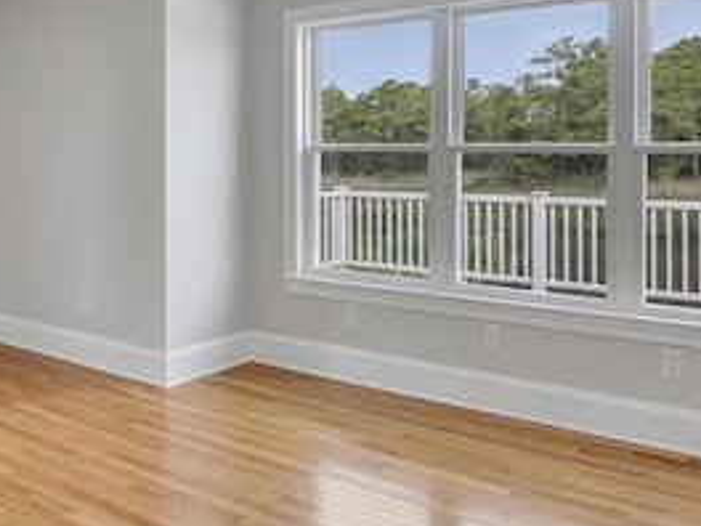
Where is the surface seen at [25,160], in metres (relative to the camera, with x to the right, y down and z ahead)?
(-2.26, -0.70, 5.35)

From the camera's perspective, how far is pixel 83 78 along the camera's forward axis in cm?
493

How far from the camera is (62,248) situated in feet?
17.1

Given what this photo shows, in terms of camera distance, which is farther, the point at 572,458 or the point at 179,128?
the point at 179,128

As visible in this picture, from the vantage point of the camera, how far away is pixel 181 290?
4833mm

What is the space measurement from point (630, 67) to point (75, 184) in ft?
10.9

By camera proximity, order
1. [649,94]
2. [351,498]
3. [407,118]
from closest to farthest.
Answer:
1. [351,498]
2. [649,94]
3. [407,118]

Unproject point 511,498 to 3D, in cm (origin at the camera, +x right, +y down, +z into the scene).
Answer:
(60, 90, 344)

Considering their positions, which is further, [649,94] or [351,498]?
[649,94]

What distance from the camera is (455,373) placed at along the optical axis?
4569 mm

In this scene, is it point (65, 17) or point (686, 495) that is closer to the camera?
point (686, 495)

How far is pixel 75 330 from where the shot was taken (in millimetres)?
5231

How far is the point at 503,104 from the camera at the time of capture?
4.40 m

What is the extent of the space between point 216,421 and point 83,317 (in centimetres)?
148

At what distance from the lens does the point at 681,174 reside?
400 centimetres

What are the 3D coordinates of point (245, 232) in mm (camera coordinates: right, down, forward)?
(-700, -209, 5272)

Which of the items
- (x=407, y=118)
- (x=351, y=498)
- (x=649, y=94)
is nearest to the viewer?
(x=351, y=498)

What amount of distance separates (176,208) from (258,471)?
175cm

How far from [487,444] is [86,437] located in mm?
1888

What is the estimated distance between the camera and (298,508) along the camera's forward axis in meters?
3.27

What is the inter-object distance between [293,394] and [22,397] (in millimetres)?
1508

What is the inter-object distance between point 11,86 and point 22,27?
0.42m

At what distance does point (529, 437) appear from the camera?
413 centimetres
